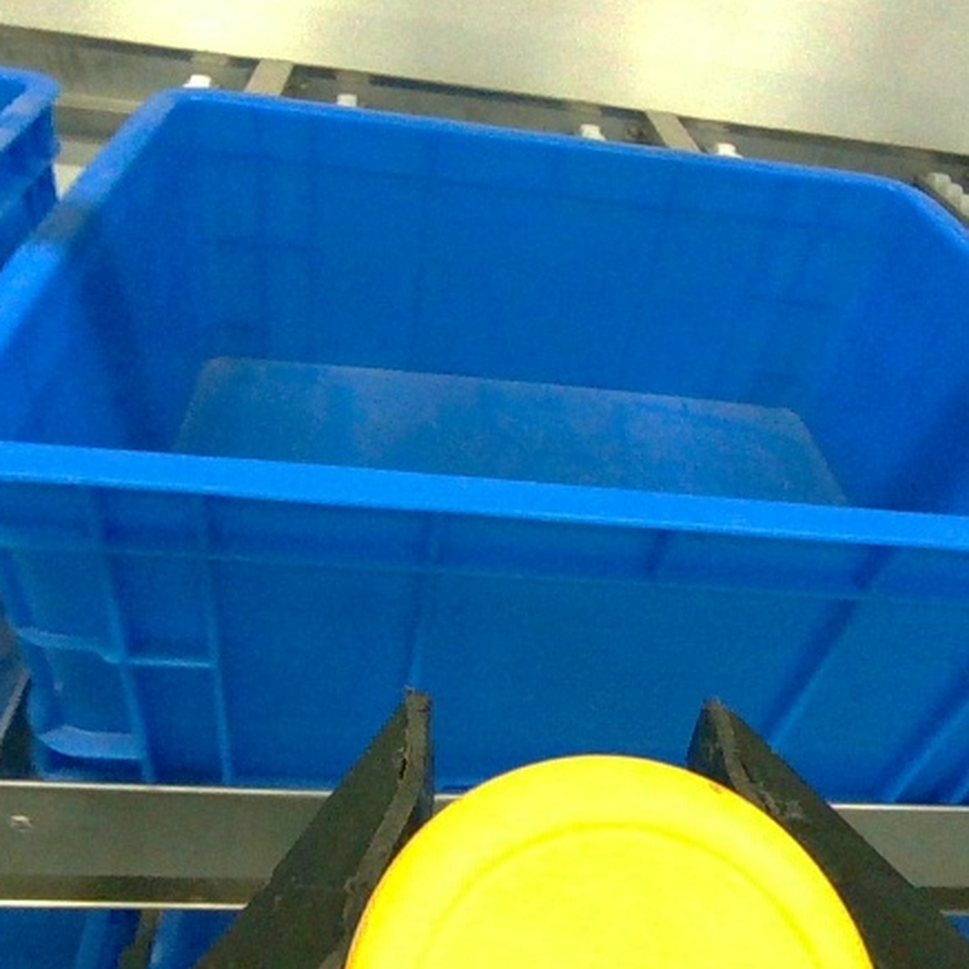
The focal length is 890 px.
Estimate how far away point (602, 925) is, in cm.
6.5
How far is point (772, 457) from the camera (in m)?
0.55
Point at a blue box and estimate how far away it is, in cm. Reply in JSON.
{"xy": [562, 433], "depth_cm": 54.1}
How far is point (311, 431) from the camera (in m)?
0.51
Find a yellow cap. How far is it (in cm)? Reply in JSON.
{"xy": [610, 899], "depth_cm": 6.6}
